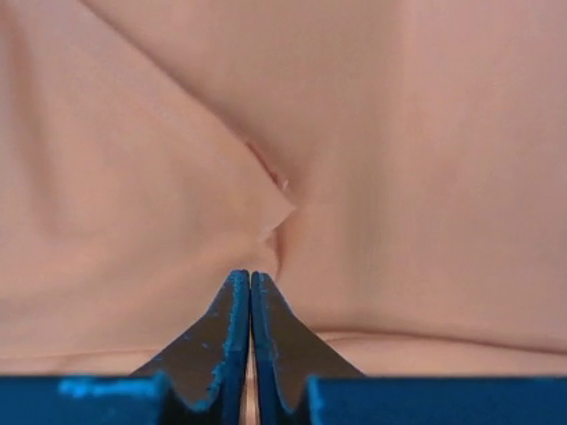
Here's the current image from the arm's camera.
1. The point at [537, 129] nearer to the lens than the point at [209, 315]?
no
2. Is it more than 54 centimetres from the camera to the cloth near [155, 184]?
no
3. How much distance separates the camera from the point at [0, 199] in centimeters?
23.6
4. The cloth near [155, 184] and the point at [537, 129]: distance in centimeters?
15.4
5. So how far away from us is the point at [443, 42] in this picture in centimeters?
21.3
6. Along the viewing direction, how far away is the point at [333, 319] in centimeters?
22.4
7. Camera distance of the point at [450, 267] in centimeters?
21.9
